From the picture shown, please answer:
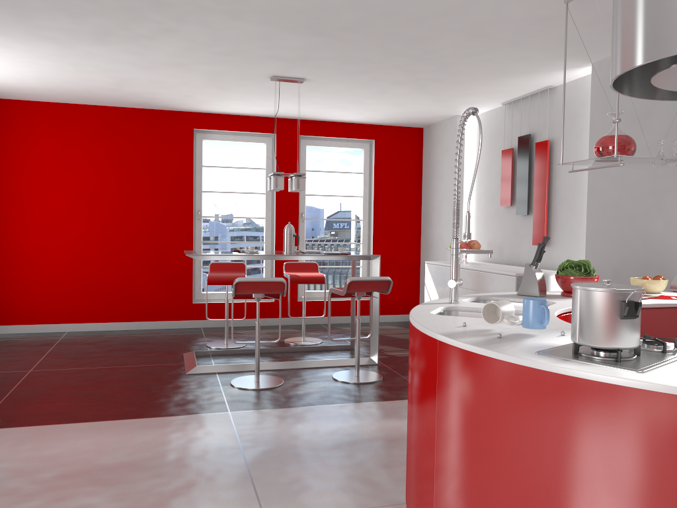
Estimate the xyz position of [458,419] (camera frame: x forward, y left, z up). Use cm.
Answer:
(187, -38, -53)

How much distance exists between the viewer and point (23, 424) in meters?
3.59

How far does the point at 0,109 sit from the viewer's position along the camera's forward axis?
645 cm

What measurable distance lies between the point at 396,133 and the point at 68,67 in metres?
4.08

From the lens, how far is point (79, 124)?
6672 millimetres

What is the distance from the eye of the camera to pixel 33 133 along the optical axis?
655 cm

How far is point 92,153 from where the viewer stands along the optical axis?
6728mm

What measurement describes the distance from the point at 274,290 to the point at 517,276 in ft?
6.73

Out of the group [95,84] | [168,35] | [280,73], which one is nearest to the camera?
[168,35]

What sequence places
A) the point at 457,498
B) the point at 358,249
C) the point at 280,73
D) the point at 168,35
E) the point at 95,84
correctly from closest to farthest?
1. the point at 457,498
2. the point at 168,35
3. the point at 280,73
4. the point at 95,84
5. the point at 358,249

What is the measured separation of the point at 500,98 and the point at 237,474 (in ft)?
15.3

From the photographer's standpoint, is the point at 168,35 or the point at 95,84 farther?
the point at 95,84

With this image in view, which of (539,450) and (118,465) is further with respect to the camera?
(118,465)

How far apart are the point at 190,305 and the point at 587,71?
16.3ft

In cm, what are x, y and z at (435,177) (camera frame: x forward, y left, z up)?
(750, -124, 98)

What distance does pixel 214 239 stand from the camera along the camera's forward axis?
7.28 metres

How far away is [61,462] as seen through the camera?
3041 mm

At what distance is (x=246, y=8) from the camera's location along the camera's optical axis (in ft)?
12.1

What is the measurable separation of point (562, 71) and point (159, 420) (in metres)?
4.21

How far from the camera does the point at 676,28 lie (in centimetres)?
137

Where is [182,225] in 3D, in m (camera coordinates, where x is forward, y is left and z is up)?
(7.04, 1.88, 0.34)

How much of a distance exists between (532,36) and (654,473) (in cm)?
346

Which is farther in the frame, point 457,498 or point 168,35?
point 168,35
